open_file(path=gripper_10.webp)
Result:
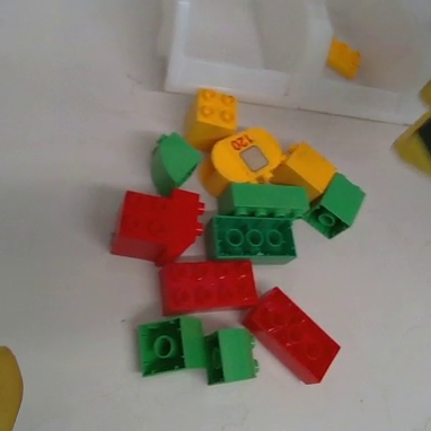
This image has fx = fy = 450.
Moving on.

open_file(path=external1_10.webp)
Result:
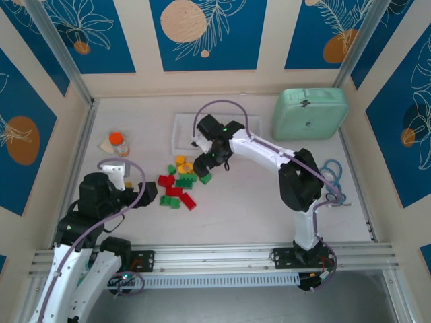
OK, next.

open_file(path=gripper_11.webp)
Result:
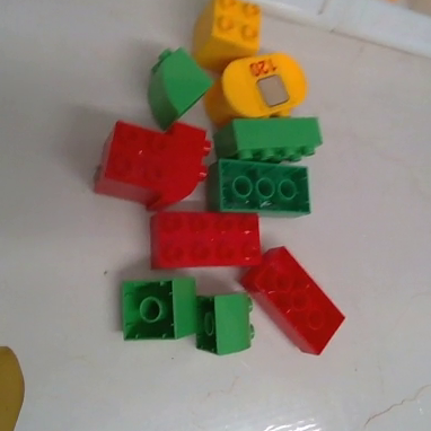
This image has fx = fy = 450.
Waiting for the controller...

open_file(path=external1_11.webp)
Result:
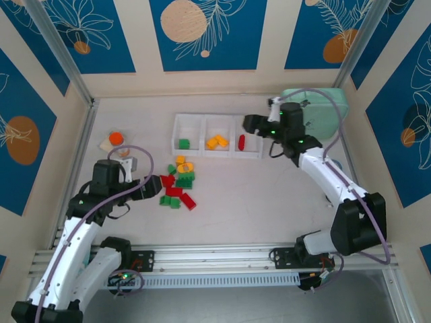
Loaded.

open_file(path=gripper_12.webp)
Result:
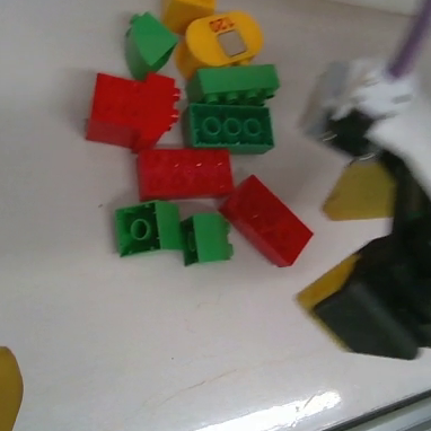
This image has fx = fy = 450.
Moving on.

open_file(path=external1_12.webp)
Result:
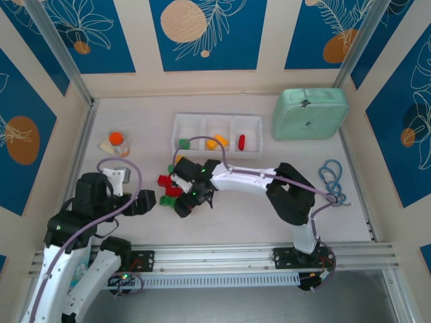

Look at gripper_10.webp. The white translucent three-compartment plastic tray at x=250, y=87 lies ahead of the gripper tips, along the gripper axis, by 305 mm.
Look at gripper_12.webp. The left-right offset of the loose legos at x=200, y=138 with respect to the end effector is 26 mm to the left.
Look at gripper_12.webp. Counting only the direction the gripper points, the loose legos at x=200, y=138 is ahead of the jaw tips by 235 mm.
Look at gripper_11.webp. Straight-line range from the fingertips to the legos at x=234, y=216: 174 mm.
